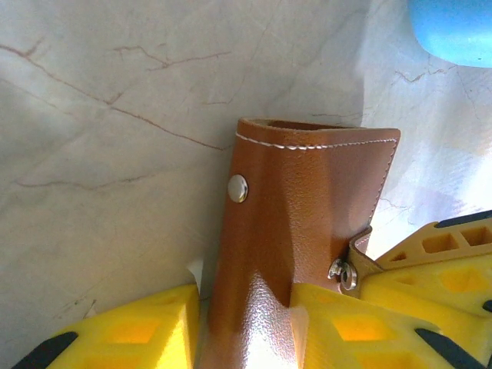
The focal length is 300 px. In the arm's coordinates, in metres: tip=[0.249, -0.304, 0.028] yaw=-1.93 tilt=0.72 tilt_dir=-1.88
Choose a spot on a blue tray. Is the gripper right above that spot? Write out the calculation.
Blue tray: at (453, 28)
Going straight down, the gripper lands at: (244, 299)
Gap right in the picture ≈ 0.079 m
Gap up in the picture ≈ 0.078 m
Picture right, in the arm's axes = (cos(yaw), sin(yaw)) = (cos(-1.93), sin(-1.93)) = (-0.352, -0.936)
Picture up, in the arm's axes = (-sin(yaw), cos(yaw)) = (0.936, -0.352)
Move = gap right * picture right + gap up * picture up = 0.079 * (-0.352, -0.936) + 0.078 * (0.936, -0.352) = (0.045, -0.101) m
Target = tip + move = (0.249, -0.304) + (0.045, -0.101) = (0.294, -0.405) m
Length of the move = sqrt(0.045^2 + (-0.101)^2) = 0.111 m
Lined up (within 0.02 m)? 0.111 >= 0.02, so no
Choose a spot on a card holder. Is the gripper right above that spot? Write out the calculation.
Card holder: at (307, 200)
Going straight down, the gripper lands at: (244, 299)
Gap right in the picture ≈ 0.014 m
Gap up in the picture ≈ 0.034 m
Picture right, in the arm's axes = (cos(yaw), sin(yaw)) = (cos(-1.93), sin(-1.93)) = (-0.352, -0.936)
Picture up, in the arm's axes = (-sin(yaw), cos(yaw)) = (0.936, -0.352)
Move = gap right * picture right + gap up * picture up = 0.014 * (-0.352, -0.936) + 0.034 * (0.936, -0.352) = (0.027, -0.025) m
Target = tip + move = (0.249, -0.304) + (0.027, -0.025) = (0.276, -0.329) m
Length of the move = sqrt(0.027^2 + (-0.025)^2) = 0.037 m
Lined up (within 0.02 m)? 0.037 >= 0.02, so no
